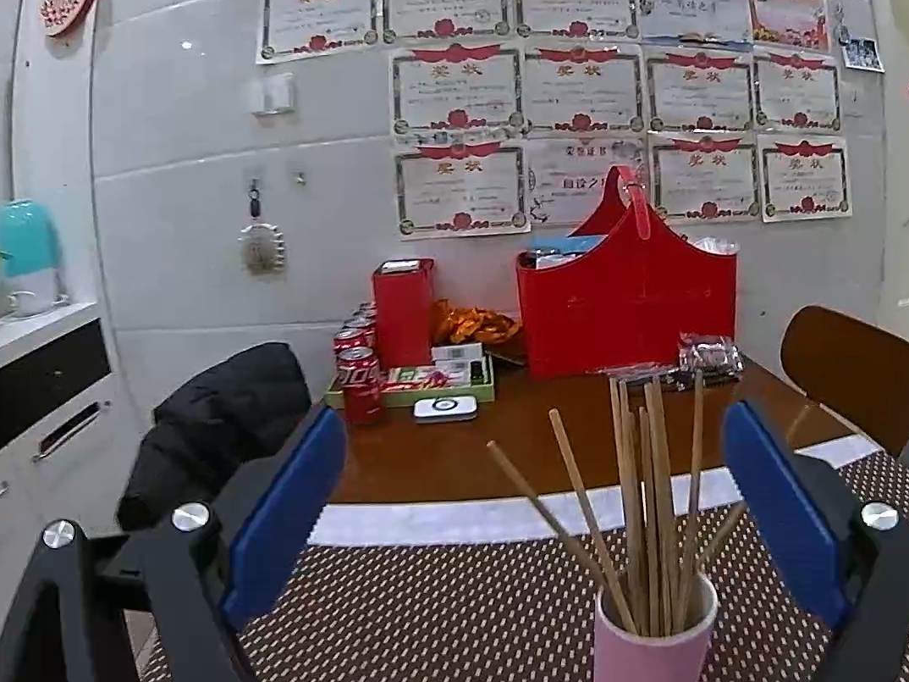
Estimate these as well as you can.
- Would turning the camera to the left make the pink cup drift toward the edge of the frame?
= yes
- If the image were mistakenly rotated 180 degrees, which side of centre would the pink cup land on, right or left?
= left
